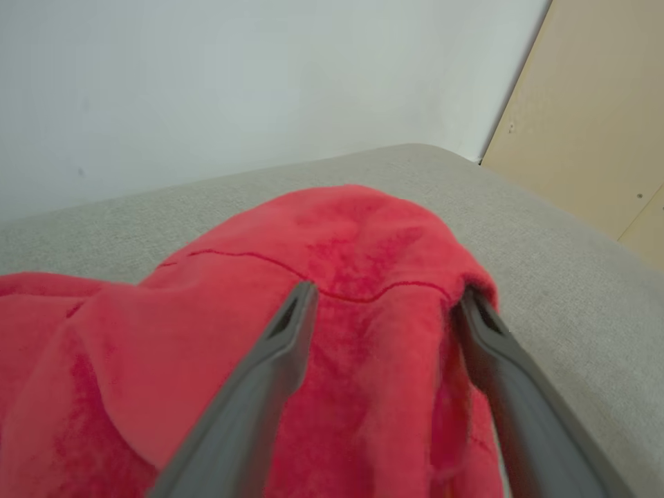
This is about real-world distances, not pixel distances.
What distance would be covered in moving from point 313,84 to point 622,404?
62.6cm

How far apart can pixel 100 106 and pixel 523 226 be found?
0.54 metres

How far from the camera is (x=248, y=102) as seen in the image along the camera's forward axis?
0.57m

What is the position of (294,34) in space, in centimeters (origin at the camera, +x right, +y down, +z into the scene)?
(-6.2, -34.6, 54.9)

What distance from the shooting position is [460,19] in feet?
2.41

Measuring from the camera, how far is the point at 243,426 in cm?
6.5

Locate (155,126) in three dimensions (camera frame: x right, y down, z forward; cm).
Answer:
(-24.7, -17.2, 50.3)

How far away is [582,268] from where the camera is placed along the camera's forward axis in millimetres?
330

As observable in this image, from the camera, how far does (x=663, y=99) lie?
60.8 centimetres

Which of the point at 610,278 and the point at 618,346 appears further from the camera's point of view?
the point at 610,278

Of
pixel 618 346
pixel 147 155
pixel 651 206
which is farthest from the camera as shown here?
pixel 651 206

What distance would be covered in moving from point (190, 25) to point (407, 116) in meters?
0.54

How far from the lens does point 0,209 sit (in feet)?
1.44

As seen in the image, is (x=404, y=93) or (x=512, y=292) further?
(x=404, y=93)

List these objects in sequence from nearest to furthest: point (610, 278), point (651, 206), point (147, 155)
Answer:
1. point (610, 278)
2. point (147, 155)
3. point (651, 206)

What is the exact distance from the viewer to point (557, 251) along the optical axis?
1.150 feet

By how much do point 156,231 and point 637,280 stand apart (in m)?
0.47

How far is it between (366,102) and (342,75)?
9.9cm

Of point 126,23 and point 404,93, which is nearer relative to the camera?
point 126,23

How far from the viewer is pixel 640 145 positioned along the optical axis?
0.67m

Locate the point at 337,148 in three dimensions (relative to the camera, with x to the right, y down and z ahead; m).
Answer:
(0.010, -0.221, 0.754)

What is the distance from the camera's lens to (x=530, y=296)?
11.37 inches

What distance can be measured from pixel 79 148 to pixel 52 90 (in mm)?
72
